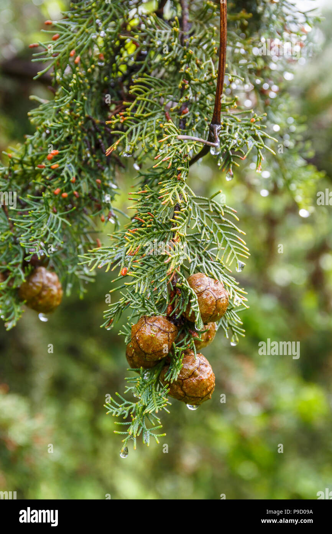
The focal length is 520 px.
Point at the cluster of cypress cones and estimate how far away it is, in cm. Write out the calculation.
Position in the image: (167, 332)
Edge pixels: (164, 385), (207, 277)
Apparent size = sqrt((207 - 164)**2 + (385 - 277)**2) = 116 px
Actual size ~ 6.4 cm
Distance from the camera = focal length * actual size / apparent size = 520 * 6.4 / 116 = 28.7 cm
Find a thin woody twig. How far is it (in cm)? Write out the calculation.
Position in the image: (197, 140)
Edge pixels: (177, 135), (217, 145)
Apparent size = sqrt((217 - 177)**2 + (145 - 135)**2) = 41 px
Actual size ~ 2.4 cm
Distance from the camera = focal length * actual size / apparent size = 520 * 2.4 / 41 = 30.4 cm
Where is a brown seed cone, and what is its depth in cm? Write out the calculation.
Position in the image: (192, 379)
Edge pixels: (181, 400), (203, 355)
Apparent size = sqrt((203 - 181)**2 + (400 - 355)**2) = 50 px
Actual size ~ 2.7 cm
Distance from the camera = focal length * actual size / apparent size = 520 * 2.7 / 50 = 28.1 cm
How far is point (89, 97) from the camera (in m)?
0.375
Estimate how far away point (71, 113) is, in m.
0.361
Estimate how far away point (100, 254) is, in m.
0.321
